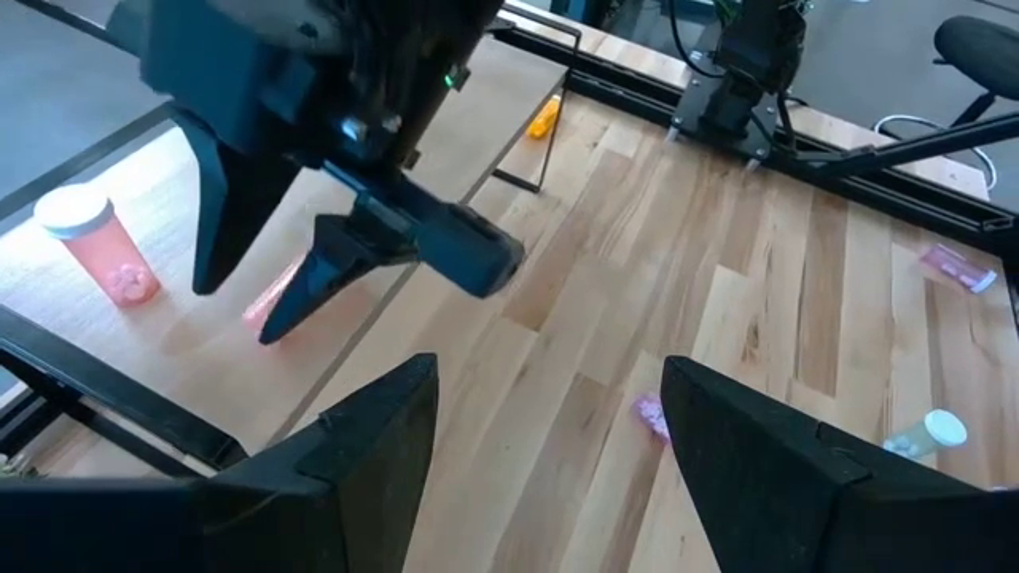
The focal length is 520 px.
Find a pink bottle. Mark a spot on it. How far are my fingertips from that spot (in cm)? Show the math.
Where the fingertips would meet: pixel (560, 380), depth ≈ 11.0 cm
Pink bottle: pixel (75, 215), depth ≈ 22.0 cm
Forward = object depth − fingertip depth = 22.0 − 11.0 = 11.0 cm
Right of the fingertips ≈ -19.9 cm
Down from the fingertips ≈ -5.1 cm
Straight-line distance = √(forward² + right² + down²) = √(11.0² + (-19.9)² + (-5.1)²) = 23.3 cm
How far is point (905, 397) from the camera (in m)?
0.474
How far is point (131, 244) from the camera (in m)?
0.247
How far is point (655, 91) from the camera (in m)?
0.701
